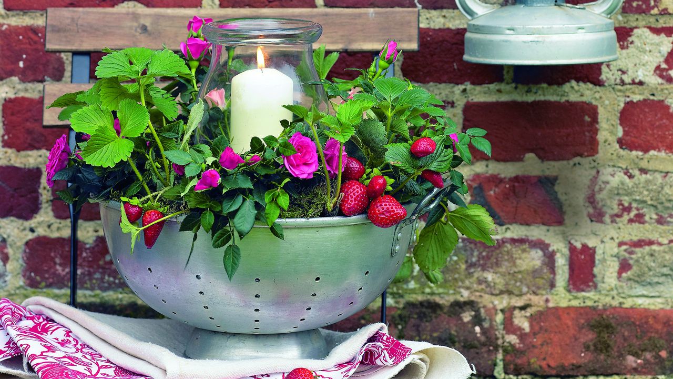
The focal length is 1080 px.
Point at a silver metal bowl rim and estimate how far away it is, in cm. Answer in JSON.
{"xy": [288, 222], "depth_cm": 98.5}
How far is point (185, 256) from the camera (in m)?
1.01
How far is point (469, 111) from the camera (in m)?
1.38
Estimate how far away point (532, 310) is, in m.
1.42
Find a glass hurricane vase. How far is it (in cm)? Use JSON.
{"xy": [257, 77], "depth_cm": 106.3}
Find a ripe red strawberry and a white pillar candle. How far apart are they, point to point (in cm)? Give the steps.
Ripe red strawberry: pixel (386, 211), depth ≈ 98.2 cm
White pillar candle: pixel (258, 103), depth ≈ 105.8 cm
Difference in the image plane ≈ 16.0 cm
Depth difference = 105.8 − 98.2 = 7.6 cm
Straight-line distance = √(difference in the image plane² + depth difference²) = √(16.0² + 7.6²) = 17.7 cm
